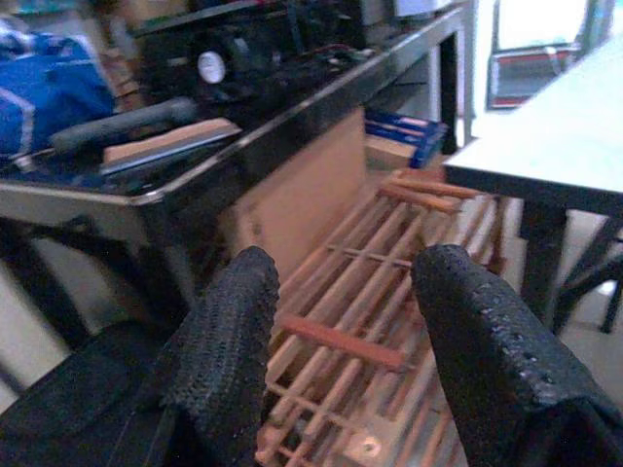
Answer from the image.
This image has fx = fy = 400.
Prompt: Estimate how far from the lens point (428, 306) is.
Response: Point (428, 306) sits 3.7 in from the camera.

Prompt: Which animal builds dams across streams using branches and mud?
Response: Beavers build dams across streams using branches and mud.

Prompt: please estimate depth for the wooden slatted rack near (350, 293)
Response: From the lens, the wooden slatted rack near (350, 293) is about 22.2 in away.

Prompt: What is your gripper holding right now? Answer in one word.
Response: Nothing

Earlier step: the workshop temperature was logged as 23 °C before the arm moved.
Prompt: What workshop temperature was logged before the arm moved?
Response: 23 °C

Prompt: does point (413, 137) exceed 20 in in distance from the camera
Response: Yep

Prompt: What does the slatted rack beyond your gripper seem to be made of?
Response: The slatted rack seems to be made of wood.

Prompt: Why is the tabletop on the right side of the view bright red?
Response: It isn't red; it's white.

